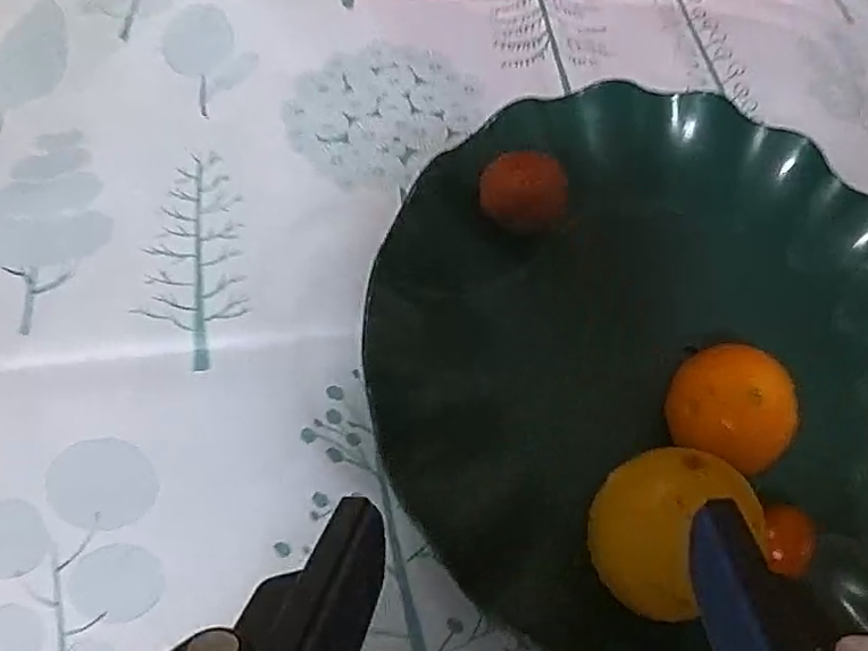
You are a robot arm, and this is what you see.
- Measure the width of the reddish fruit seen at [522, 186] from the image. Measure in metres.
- about 0.032 metres
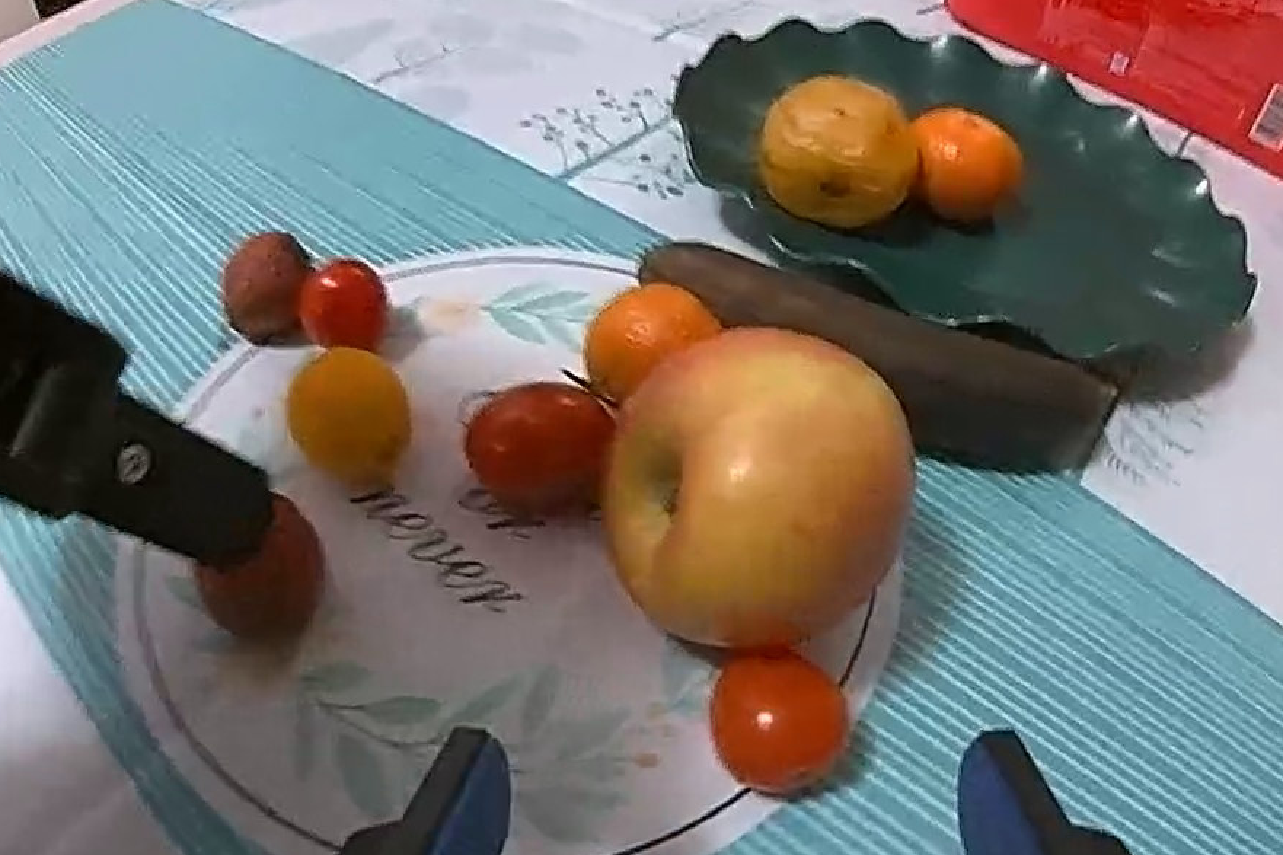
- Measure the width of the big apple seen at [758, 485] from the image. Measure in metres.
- about 0.060 metres
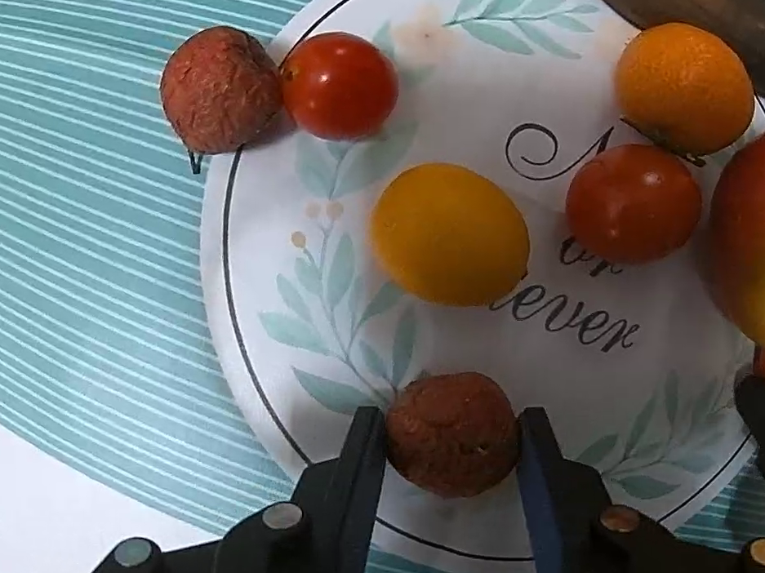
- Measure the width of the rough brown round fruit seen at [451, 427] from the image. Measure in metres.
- about 0.029 metres
